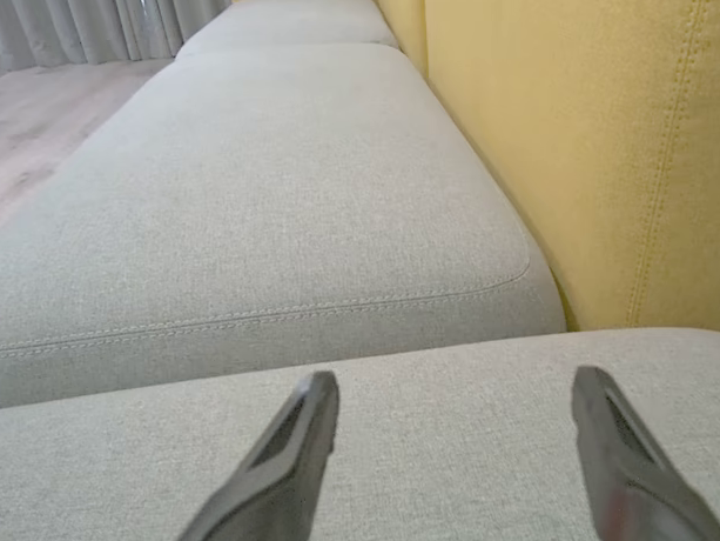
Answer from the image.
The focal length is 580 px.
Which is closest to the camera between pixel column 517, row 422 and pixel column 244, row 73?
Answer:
pixel column 517, row 422
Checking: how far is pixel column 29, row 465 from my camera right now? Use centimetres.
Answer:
roughly 29.7 centimeters
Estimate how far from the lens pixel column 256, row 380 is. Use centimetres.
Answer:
roughly 36.3 centimeters
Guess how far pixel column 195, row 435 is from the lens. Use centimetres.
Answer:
roughly 30.4 centimeters
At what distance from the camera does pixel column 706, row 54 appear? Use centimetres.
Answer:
roughly 36.0 centimeters
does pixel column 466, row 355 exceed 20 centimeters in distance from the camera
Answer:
yes
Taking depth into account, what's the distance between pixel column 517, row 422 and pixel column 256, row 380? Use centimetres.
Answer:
roughly 16.4 centimeters
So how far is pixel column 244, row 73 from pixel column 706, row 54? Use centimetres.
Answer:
roughly 88.2 centimeters
